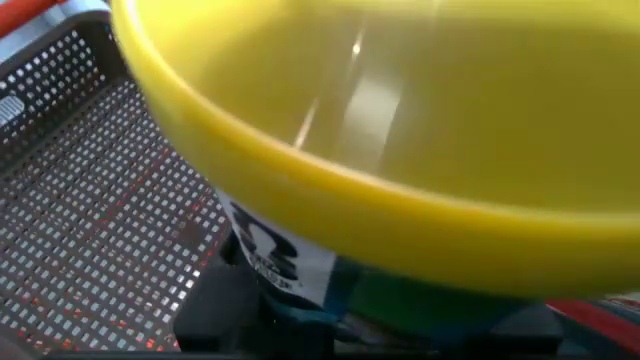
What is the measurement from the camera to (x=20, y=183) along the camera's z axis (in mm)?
324

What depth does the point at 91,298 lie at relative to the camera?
27.3 centimetres

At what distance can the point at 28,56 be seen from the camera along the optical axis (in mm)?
327

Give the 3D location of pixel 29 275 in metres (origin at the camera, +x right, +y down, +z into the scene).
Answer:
(-0.254, 0.080, 0.283)

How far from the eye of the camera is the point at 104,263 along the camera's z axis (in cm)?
28.9

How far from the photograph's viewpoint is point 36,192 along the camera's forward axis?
0.319 metres

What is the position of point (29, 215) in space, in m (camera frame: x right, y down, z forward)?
(-0.278, 0.030, 0.310)

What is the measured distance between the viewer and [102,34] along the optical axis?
1.190 ft

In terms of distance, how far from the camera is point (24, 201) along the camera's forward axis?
316 mm

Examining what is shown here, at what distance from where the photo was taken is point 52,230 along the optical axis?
0.301m

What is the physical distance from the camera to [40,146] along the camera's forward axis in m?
0.343
